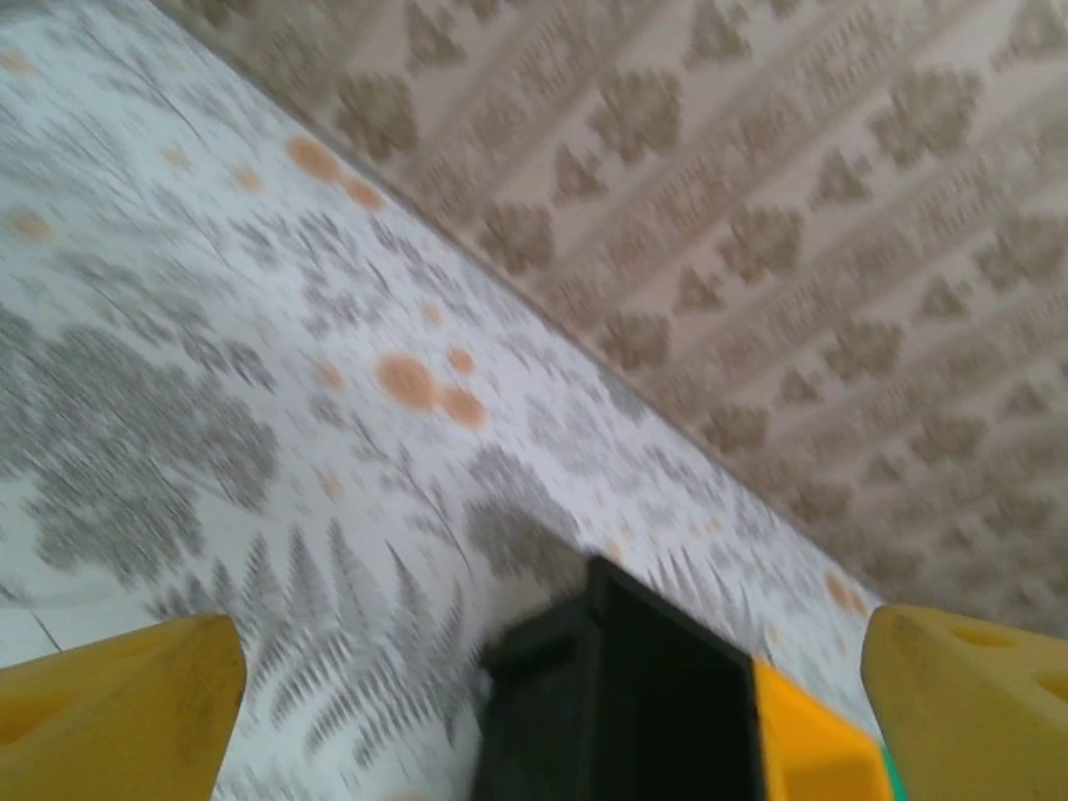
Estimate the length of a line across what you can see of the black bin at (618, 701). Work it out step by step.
Actual span ≈ 13.4 cm
Edge pixels: (491, 678), (753, 678)
Span in pixels = 753 - 491 = 262 px
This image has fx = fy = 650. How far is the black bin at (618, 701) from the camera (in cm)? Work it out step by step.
Distance = focal length × actual span / span in pixels = 650 × 13.4 / 262 = 33.2 cm
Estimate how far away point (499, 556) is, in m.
0.371
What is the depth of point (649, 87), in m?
0.453
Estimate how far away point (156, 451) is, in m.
0.271
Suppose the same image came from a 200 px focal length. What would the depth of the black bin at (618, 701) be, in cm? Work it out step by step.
Distance = focal length × actual span / span in pixels = 200 × 13.4 / 262 = 10.2 cm
